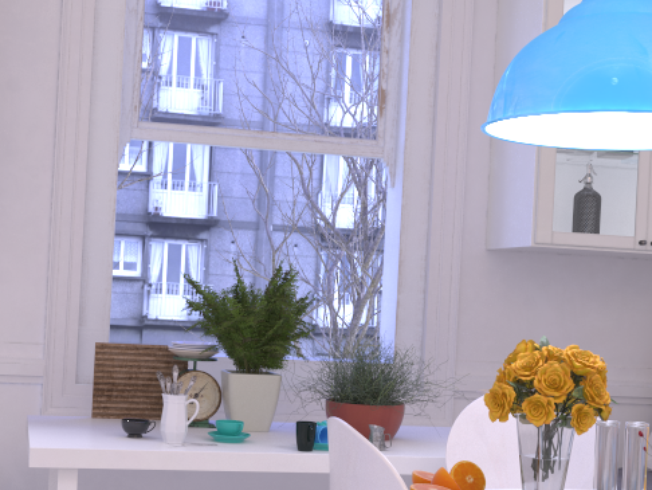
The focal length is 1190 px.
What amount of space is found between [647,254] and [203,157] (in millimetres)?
3863

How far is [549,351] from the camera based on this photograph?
2.36m

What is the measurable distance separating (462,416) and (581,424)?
0.83m

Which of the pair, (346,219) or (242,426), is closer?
(242,426)

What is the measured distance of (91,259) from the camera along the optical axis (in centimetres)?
402

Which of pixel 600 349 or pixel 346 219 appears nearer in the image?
pixel 600 349

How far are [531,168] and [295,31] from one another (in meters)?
1.01

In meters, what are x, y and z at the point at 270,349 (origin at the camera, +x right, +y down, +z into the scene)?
(-0.16, 0.31, 3.48)

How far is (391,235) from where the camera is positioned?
4.40 m

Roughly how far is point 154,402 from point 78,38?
126 cm

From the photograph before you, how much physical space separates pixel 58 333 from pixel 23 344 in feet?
0.39

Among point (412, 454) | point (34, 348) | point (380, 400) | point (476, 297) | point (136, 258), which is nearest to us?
point (412, 454)

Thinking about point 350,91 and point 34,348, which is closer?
point 34,348

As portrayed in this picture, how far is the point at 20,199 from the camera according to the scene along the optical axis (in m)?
3.93

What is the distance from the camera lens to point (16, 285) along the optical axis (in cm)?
392

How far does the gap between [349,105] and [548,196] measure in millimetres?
839

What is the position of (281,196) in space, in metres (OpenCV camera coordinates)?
(-0.29, -0.31, 7.59)

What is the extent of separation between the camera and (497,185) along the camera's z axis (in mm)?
4284

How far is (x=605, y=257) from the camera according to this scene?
4468 mm

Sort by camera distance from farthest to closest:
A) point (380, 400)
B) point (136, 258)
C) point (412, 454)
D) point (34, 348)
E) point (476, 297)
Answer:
point (136, 258) → point (476, 297) → point (34, 348) → point (380, 400) → point (412, 454)

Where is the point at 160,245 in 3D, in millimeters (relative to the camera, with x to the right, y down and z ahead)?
(-1034, 0, 7381)

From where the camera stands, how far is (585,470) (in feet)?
9.51

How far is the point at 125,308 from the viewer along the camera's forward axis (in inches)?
288
